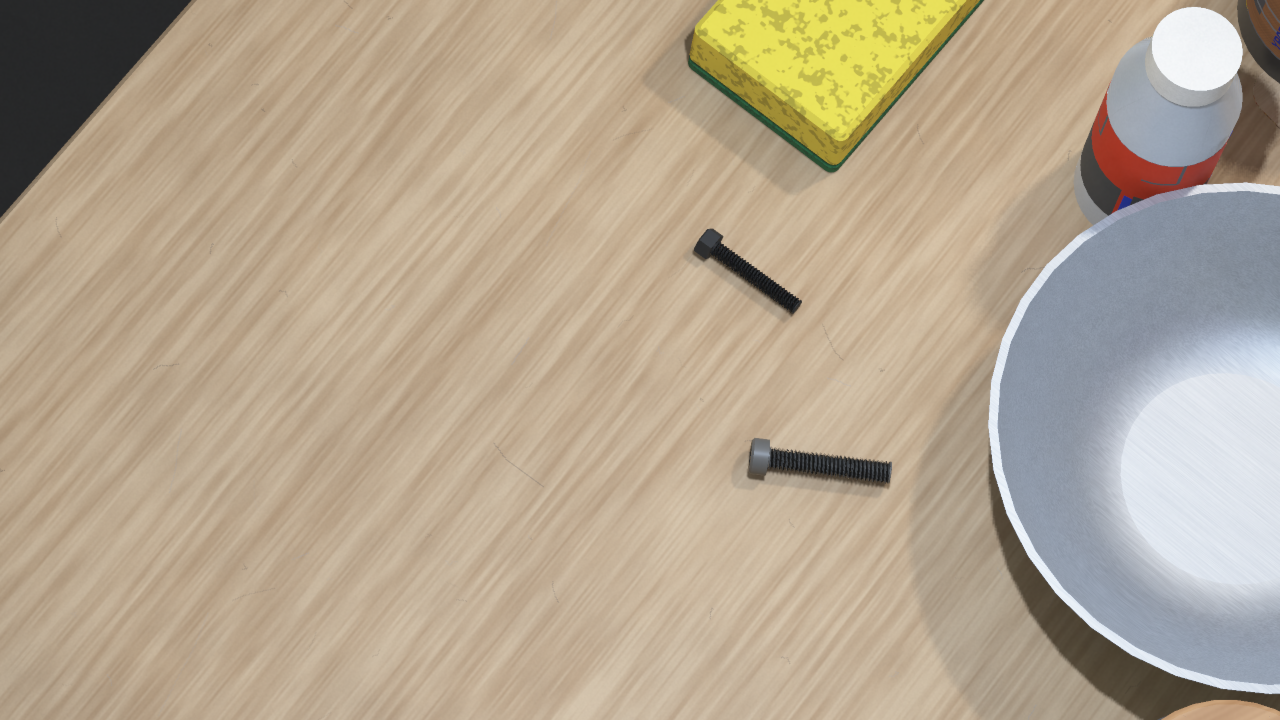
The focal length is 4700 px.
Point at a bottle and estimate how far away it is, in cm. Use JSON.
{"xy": [1163, 114], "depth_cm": 155.3}
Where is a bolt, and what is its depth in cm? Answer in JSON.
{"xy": [744, 269], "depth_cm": 161.8}
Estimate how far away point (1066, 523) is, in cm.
158.4
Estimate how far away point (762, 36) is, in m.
1.62
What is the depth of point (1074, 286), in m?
1.59
